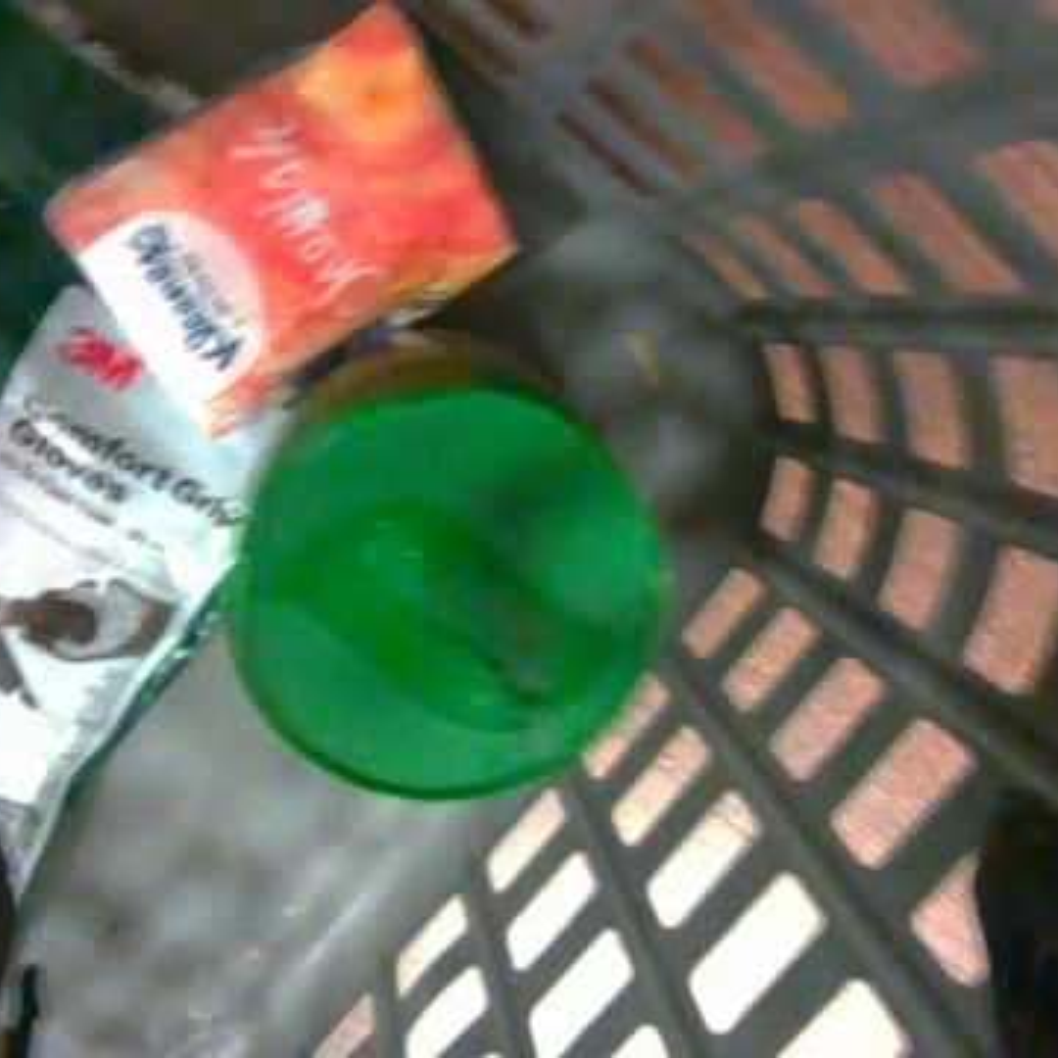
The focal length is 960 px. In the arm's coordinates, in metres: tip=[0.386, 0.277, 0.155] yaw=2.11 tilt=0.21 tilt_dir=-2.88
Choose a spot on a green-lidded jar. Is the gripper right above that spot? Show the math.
Green-lidded jar: at (448, 586)
Spot straight below the gripper: (448, 658)
Offset right in the image ≈ 0.000 m
Offset up in the image ≈ 0.012 m
Image right, in the arm's axes = (cos(yaw), sin(yaw)) = (cos(2.11), sin(2.11)) = (-0.513, 0.858)
Image up, in the arm's axes = (-sin(yaw), cos(yaw)) = (-0.858, -0.513)
Move = offset right × image right + offset up × image up = 0.000 × (-0.513, 0.858) + 0.012 × (-0.858, -0.513) = (-0.010, -0.006) m
Target = tip + move = (0.386, 0.277) + (-0.010, -0.006) = (0.376, 0.271) m
Length of the move = √((-0.010)² + (-0.006)²) = 0.012 m
Lined up (within 0.02 m)? 0.012 < 0.02, so yes
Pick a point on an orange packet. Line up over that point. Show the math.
Orange packet: at (289, 218)
Spot straight below the gripper: (448, 658)
Offset right in the image ≈ -0.025 m
Offset up in the image ≈ 0.067 m
Image right, in the arm's axes = (cos(yaw), sin(yaw)) = (cos(2.11), sin(2.11)) = (-0.513, 0.858)
Image up, in the arm's axes = (-sin(yaw), cos(yaw)) = (-0.858, -0.513)
Move = offset right × image right + offset up × image up = -0.025 × (-0.513, 0.858) + 0.067 × (-0.858, -0.513) = (-0.045, -0.056) m
Target = tip + move = (0.386, 0.277) + (-0.045, -0.056) = (0.341, 0.221) m
Length of the move = √((-0.045)² + (-0.056)²) = 0.072 m
Already lined up (within 0.02 m)? 0.072 ≥ 0.02, so no
